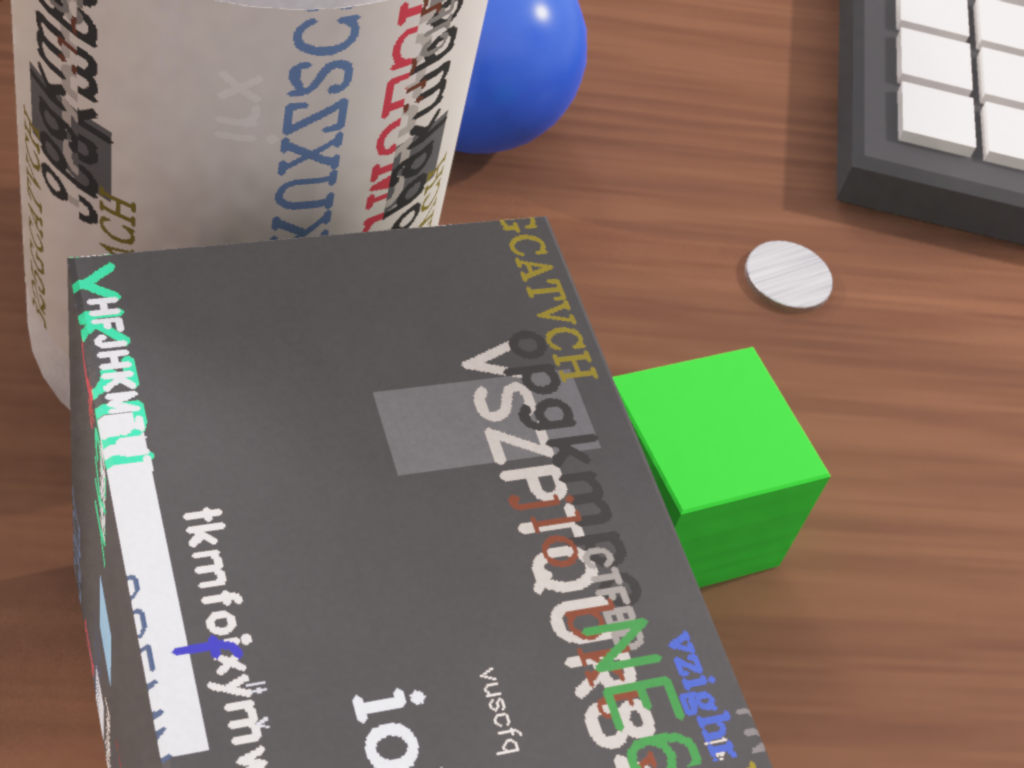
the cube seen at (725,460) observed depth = 27.8 cm
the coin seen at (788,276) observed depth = 34.6 cm
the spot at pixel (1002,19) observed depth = 39.0 cm
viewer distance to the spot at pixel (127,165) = 24.0 cm
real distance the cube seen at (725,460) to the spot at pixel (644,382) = 1.9 cm
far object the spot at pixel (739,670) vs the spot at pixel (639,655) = the spot at pixel (739,670)
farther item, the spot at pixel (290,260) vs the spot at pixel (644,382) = the spot at pixel (644,382)
